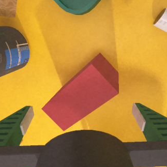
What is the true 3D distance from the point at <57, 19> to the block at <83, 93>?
Best guess: 118 millimeters.

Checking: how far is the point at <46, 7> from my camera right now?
Roughly 170 millimeters.

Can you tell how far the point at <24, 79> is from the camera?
235 millimeters from the camera.

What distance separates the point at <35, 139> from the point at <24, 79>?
Somewhere around 143 millimeters.

